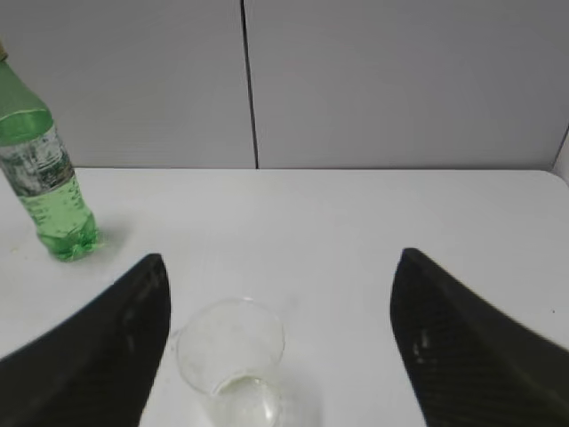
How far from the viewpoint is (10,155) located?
1.293 ft

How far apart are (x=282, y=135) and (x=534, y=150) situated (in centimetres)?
31.7

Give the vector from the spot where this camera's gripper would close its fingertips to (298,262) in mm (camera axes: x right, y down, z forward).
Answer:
(14, 44, 337)

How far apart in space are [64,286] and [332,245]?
282mm

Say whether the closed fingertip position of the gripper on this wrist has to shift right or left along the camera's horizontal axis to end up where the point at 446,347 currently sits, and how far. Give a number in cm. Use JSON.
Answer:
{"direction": "right", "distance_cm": 3.4}

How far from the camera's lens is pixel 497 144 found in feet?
1.80

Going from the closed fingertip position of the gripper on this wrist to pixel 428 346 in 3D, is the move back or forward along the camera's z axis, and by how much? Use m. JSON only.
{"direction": "back", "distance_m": 0.021}

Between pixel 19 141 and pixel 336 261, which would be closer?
pixel 19 141

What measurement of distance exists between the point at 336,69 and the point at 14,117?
0.33 m

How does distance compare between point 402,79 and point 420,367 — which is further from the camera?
point 402,79

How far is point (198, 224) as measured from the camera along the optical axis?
0.51m

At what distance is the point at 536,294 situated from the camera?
0.41 meters

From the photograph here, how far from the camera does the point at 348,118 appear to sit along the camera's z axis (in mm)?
542

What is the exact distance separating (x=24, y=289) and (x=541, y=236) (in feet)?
1.78

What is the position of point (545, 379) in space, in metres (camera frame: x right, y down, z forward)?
(0.038, 0.027, 0.065)

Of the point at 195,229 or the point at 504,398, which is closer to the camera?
the point at 504,398

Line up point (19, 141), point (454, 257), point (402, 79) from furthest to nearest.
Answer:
1. point (402, 79)
2. point (454, 257)
3. point (19, 141)

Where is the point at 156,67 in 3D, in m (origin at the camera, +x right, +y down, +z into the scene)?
(-0.154, -0.153, 0.517)

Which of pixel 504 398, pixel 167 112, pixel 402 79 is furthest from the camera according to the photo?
pixel 167 112

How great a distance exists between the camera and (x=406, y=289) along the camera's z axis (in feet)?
0.36

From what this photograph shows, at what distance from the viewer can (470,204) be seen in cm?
51.2

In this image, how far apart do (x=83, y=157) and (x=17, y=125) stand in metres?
0.24

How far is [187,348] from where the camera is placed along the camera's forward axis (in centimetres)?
34.2

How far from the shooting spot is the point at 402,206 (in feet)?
1.69

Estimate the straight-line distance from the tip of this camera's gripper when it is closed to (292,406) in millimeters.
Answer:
264

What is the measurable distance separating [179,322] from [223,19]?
1.043 feet

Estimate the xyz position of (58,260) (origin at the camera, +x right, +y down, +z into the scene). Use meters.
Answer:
(-0.250, 0.069, 0.481)
